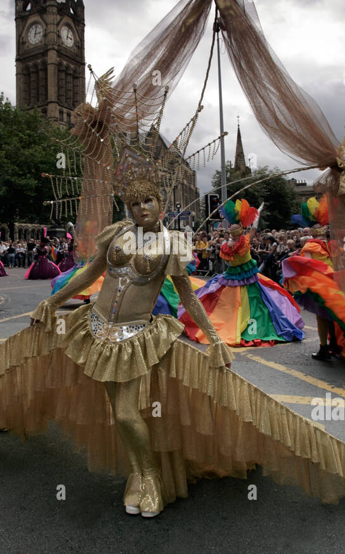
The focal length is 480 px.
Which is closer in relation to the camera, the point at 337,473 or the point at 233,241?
the point at 337,473

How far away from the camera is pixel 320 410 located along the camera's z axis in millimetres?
4466

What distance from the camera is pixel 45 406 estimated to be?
133 inches

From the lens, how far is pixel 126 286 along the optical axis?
2843 millimetres

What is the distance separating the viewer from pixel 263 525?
2624mm

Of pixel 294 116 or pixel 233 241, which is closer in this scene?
pixel 294 116

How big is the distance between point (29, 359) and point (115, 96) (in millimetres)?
1837

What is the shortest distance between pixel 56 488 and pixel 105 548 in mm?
715

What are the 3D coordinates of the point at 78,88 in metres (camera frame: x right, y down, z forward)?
(-13.99, -27.86, 70.92)

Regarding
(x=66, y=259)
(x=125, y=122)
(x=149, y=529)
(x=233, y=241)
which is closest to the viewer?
(x=149, y=529)

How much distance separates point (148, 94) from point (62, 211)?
988mm

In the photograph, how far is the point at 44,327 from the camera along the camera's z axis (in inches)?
120

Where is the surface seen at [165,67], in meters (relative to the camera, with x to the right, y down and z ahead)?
(-0.05, -1.45, 3.32)

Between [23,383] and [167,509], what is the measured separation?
47.0 inches

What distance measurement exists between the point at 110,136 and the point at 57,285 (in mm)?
7412

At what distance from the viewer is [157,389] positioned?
2.89 metres

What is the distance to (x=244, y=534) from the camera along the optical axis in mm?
2547

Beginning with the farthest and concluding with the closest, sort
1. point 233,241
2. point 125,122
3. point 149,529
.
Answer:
point 233,241, point 125,122, point 149,529

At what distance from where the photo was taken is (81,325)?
297cm

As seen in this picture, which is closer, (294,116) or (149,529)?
(149,529)

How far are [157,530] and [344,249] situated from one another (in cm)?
267

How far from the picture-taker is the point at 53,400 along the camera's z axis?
3.31 meters

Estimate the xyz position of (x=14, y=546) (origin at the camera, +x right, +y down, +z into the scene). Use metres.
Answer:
(-0.80, 1.36, 2.43)
